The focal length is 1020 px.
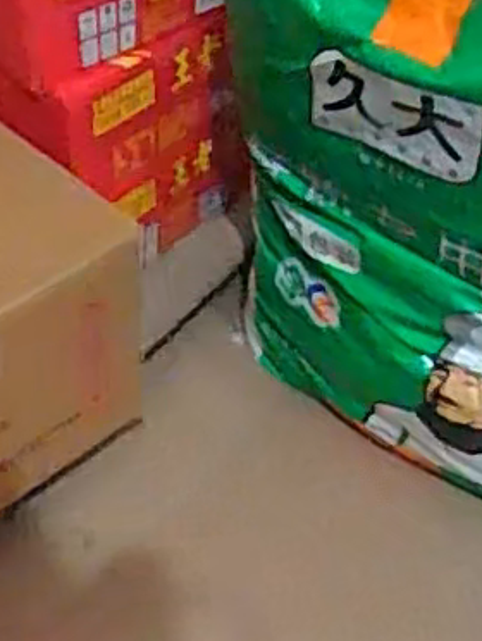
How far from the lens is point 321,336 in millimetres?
936

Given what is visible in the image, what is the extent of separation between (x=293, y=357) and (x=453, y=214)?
0.283m

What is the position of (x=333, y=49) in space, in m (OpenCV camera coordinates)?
(0.063, -0.185, 0.714)

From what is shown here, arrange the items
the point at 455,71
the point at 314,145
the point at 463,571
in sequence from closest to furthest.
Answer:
the point at 455,71 → the point at 314,145 → the point at 463,571

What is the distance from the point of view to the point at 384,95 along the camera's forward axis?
28.38 inches

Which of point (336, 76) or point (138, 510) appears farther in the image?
point (138, 510)

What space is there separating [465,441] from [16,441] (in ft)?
1.250

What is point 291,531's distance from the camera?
93.2 centimetres

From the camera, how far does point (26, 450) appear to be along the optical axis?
79.8 centimetres

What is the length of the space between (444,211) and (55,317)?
0.300 metres

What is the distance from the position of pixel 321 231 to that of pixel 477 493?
11.47 inches

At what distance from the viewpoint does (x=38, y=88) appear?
885 mm

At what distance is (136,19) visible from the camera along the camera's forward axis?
2.843ft

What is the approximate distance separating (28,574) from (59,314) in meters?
0.250

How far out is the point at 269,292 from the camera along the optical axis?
96.8cm

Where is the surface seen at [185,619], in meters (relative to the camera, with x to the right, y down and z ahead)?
(-0.047, 0.253, 0.853)

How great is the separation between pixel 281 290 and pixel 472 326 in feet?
0.628

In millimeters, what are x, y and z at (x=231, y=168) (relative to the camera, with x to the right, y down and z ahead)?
(-9, -156, 1068)

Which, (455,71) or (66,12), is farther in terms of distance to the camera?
(66,12)

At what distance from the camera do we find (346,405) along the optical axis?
97.4cm

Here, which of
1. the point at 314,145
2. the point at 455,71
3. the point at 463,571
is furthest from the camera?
the point at 463,571

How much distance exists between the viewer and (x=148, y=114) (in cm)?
95.0
